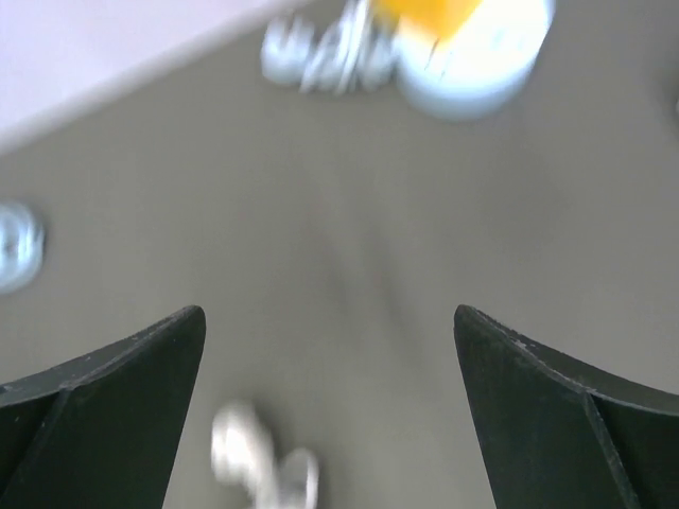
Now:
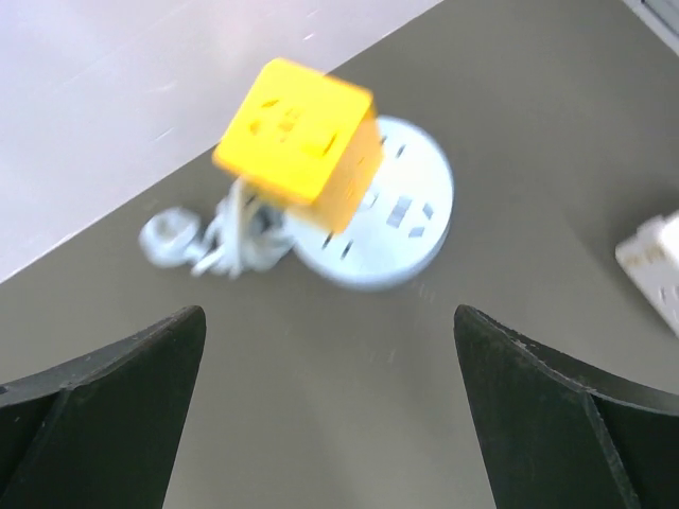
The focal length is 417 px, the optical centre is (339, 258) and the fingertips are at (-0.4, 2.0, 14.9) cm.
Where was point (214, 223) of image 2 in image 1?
[332, 29]
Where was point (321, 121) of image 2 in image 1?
out of view
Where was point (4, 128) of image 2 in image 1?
out of view
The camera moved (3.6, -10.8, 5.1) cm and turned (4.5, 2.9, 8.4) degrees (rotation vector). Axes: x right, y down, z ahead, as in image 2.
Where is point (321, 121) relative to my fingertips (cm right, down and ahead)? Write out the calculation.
Match in image 1: out of view, so can't triangulate
Depth ≈ 18.7 cm
Right of the camera = (x - centre x) · depth / focal length = (321 - 339) · 18.7 / 417 = -0.8 cm
Down from the camera = (y - centre y) · depth / focal length = (121 - 258) · 18.7 / 417 = -6.1 cm
From the fingertips = (right, down, depth) - fingertips = (-0.8, -6.1, 18.7) - (-0.4, 2.0, 14.9) = (-0.4, -8.1, 3.8) cm
Between the fingers? no
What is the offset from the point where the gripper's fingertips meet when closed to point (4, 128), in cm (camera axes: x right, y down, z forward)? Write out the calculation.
Match in image 1: out of view, so can't triangulate
Depth ≈ 21.6 cm
Right of the camera ≈ -17.6 cm
Down from the camera ≈ -6.8 cm
From the fingertips = (right, down, depth) - fingertips = (-17.6, -6.8, 21.6) - (-0.4, 2.0, 14.9) = (-17.2, -8.8, 6.7) cm
Between the fingers? no
